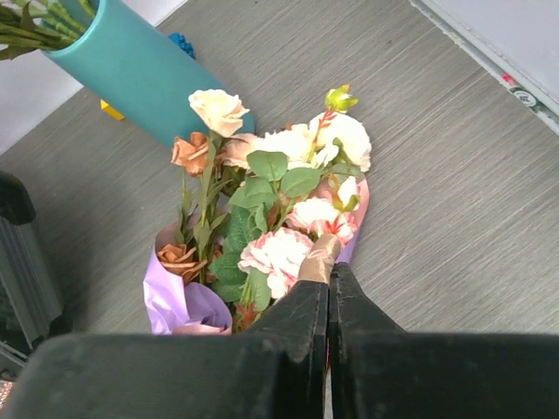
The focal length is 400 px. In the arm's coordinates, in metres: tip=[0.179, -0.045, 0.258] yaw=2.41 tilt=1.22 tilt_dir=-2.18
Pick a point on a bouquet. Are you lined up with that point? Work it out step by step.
Bouquet: at (279, 195)
Spot straight below the gripper: (420, 323)
Gap right in the picture: about -0.116 m
Gap up in the picture: about 0.116 m
Picture right, in the arm's axes = (cos(yaw), sin(yaw)) = (cos(2.41), sin(2.41)) = (-0.744, 0.668)
Picture up, in the arm's axes = (-sin(yaw), cos(yaw)) = (-0.668, -0.744)
Move = gap right * picture right + gap up * picture up = -0.116 * (-0.744, 0.668) + 0.116 * (-0.668, -0.744) = (0.009, -0.164) m
New position = tip + move = (0.179, -0.045) + (0.009, -0.164) = (0.188, -0.209) m
Distance to move = sqrt(0.009^2 + (-0.164)^2) = 0.164 m
Lined up (within 0.02 m)? 0.164 >= 0.02, so no
